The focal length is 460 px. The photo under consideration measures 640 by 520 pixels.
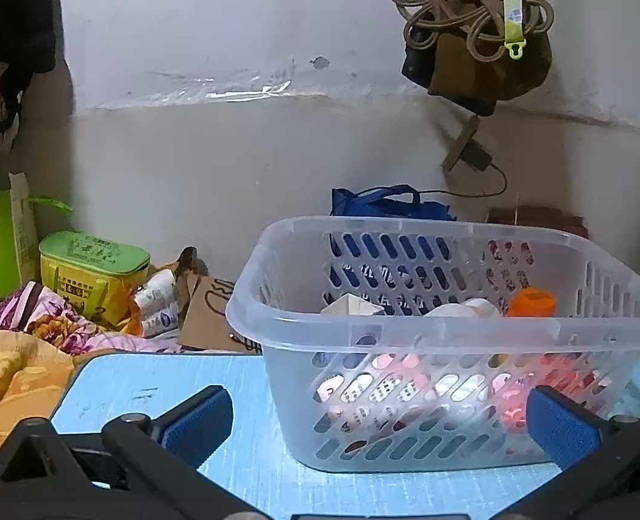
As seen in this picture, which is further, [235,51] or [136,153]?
[136,153]

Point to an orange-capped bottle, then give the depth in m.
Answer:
[531,303], 0.323 m

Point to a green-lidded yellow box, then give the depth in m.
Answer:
(92, 274), 0.928 m

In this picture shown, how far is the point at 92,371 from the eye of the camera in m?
0.381

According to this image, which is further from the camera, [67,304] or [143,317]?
[143,317]

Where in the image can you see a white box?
(348,306)

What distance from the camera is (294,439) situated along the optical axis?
277mm

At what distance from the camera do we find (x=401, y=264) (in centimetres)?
39.5

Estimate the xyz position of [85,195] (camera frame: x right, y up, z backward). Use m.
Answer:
(-0.599, 0.167, -1.039)

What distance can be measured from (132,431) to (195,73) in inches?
39.25

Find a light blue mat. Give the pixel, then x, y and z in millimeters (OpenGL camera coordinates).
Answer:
(147, 391), at (-152, -110, -361)

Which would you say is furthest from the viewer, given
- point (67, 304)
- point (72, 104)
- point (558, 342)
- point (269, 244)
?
point (72, 104)

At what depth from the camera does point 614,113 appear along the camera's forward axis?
905mm

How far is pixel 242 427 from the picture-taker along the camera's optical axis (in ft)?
1.063

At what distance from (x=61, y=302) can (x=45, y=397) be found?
307 mm

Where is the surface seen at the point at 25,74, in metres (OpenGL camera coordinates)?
(-0.703, 0.437, -0.837)

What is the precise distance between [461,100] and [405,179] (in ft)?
0.795

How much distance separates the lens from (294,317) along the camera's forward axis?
22.2 centimetres

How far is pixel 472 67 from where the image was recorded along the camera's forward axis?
69.6 centimetres

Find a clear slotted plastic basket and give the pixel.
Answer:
(457, 326)

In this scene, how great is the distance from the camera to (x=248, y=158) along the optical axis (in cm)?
100.2

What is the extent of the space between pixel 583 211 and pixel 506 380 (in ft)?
3.153
